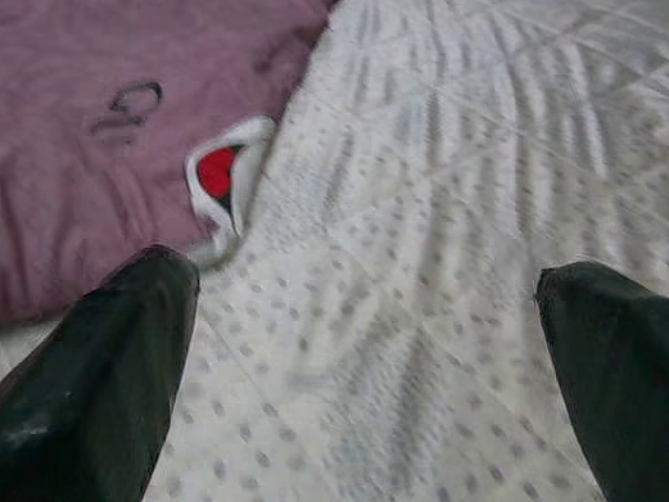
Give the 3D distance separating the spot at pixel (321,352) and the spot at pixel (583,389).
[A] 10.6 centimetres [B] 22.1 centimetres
[B]
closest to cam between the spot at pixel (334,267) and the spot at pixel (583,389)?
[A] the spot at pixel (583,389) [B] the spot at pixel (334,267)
[A]
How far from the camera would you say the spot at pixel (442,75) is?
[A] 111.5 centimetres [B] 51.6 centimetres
[B]
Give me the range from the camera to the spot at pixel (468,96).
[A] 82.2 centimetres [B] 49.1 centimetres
[B]
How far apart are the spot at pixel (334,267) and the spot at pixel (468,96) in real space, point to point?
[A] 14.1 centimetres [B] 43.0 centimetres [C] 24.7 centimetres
[C]
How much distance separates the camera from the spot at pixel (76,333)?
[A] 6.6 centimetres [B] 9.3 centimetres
[A]
